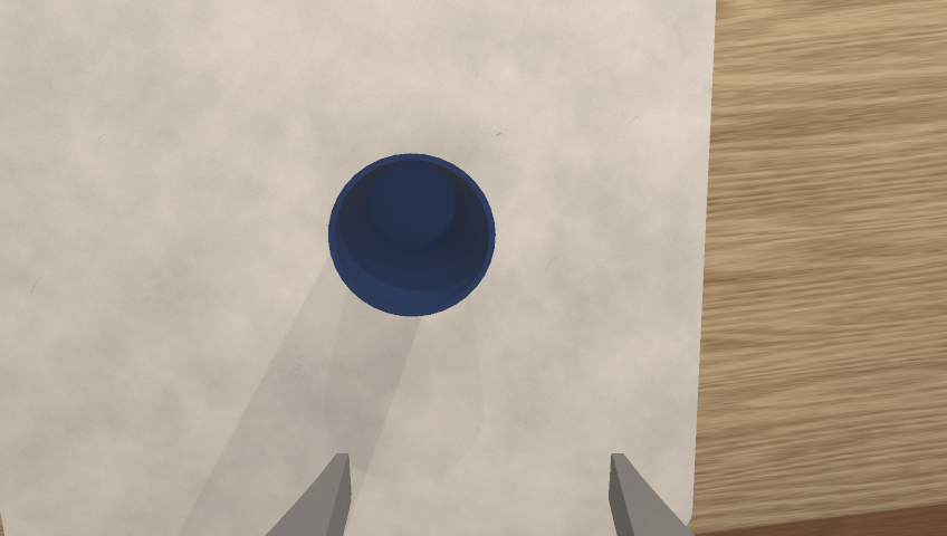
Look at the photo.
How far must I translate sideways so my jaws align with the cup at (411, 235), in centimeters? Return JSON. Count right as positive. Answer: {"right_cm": -4.0}
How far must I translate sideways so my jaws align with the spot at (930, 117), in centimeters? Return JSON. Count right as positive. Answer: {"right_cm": 26.8}
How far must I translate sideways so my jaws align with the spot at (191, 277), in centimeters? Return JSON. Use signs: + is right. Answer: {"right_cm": -16.9}
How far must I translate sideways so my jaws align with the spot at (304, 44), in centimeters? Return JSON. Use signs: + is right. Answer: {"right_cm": -9.7}
